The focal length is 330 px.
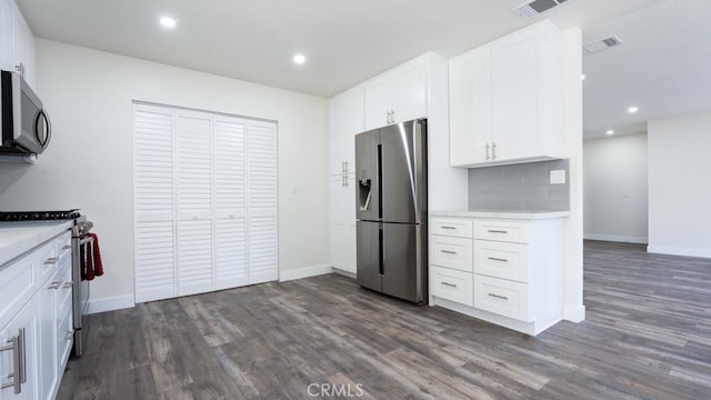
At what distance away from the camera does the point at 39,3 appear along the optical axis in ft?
8.13

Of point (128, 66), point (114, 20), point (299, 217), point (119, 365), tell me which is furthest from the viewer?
point (299, 217)

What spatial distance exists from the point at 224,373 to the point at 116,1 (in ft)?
9.17

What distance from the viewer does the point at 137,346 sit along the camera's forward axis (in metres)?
2.47

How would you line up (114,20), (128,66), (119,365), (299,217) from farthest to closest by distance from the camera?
(299,217) → (128,66) → (114,20) → (119,365)

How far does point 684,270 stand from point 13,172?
8.08 m

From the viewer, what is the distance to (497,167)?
345 cm

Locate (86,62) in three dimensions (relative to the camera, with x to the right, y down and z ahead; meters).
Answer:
(-2.64, -1.34, 3.20)

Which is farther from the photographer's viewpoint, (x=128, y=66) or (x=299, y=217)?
(x=299, y=217)

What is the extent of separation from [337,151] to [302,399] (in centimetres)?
336

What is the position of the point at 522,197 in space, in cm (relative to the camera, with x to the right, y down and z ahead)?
(166, -3, 324)

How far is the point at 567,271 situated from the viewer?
291 centimetres

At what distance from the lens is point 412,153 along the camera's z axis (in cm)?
329

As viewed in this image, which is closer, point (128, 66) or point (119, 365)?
point (119, 365)

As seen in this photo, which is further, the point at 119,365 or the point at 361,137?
the point at 361,137

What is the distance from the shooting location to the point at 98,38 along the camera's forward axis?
301 cm

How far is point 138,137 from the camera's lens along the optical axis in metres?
3.46

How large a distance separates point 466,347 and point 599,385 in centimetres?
78

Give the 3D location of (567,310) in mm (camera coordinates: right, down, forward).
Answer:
(1875, 979, 2893)

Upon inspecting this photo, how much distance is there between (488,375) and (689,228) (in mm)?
6616

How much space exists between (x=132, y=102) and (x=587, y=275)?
19.8 feet

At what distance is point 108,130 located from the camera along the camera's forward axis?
3.28 meters

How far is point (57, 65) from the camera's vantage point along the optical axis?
121 inches
